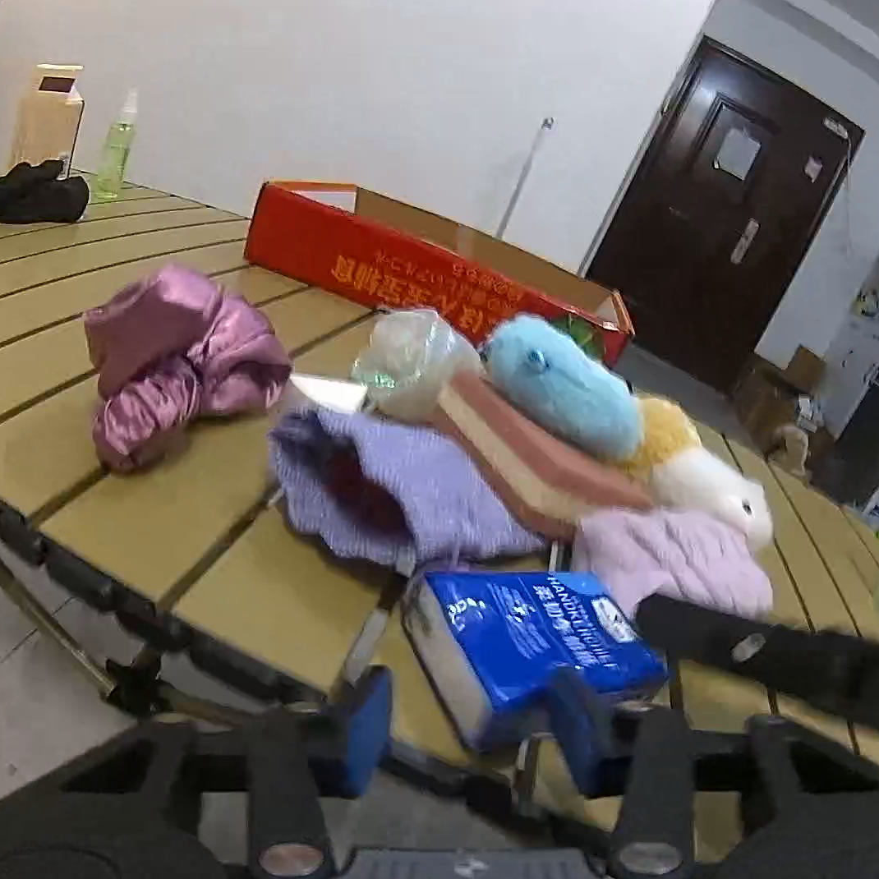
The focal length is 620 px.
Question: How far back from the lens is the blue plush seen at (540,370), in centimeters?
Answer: 26.4

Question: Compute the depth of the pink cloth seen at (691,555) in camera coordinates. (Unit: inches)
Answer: 9.6

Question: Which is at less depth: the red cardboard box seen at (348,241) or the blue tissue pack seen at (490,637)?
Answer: blue tissue pack

